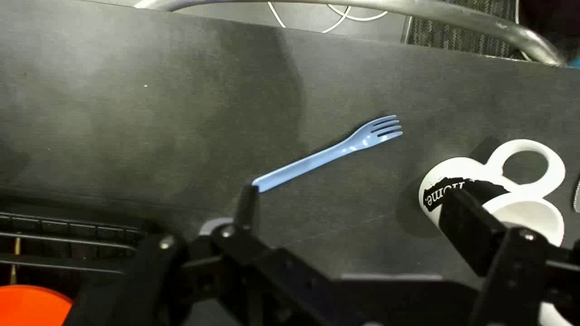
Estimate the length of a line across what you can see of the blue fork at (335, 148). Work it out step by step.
Real size ≈ 17.5 cm
Opposite edges: (252, 183), (398, 123)
Apparent size = √((398 − 252)² + (183 − 123)²) = 158 px
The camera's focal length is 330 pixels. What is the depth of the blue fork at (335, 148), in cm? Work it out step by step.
Distance from the camera = focal length × real size ÷ apparent size = 330 × 17.5 ÷ 158 = 36.6 cm
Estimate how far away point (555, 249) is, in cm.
11.6
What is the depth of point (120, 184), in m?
0.37
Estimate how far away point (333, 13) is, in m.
1.12
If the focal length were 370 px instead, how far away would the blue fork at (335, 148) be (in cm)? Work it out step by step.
Distance from the camera = focal length × real size ÷ apparent size = 370 × 17.5 ÷ 158 = 41.0 cm
